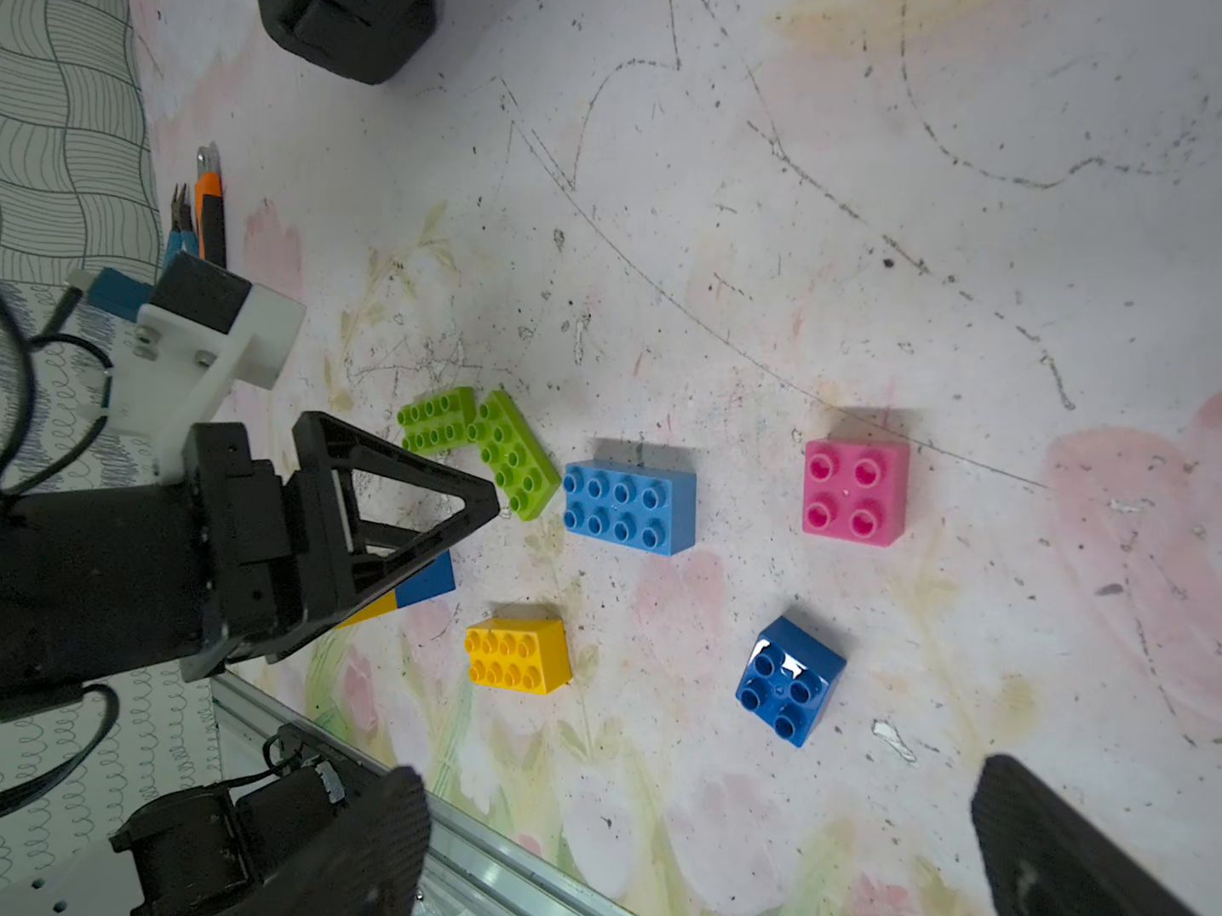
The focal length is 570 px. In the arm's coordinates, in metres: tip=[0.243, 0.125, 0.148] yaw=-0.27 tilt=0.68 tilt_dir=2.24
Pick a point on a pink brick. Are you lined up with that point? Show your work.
Pink brick: at (854, 489)
Where the gripper would land if lowered straight down: (903, 588)
Gap right in the image ≈ -0.013 m
Gap up in the image ≈ 0.036 m
Image right, in the arm's axes = (cos(yaw), sin(yaw)) = (cos(-0.27), sin(-0.27)) = (0.964, -0.267)
Image up, in the arm's axes = (-sin(yaw), cos(yaw)) = (0.267, 0.964)
Move = gap right × image right + gap up × image up = -0.013 × (0.964, -0.267) + 0.036 × (0.267, 0.964) = (-0.003, 0.038) m
Target = tip + move = (0.243, 0.125) + (-0.003, 0.038) = (0.240, 0.163) m
Distance to move = √((-0.003)² + 0.038²) = 0.038 m
Lined up (within 0.02 m)? 0.038 ≥ 0.02, so no
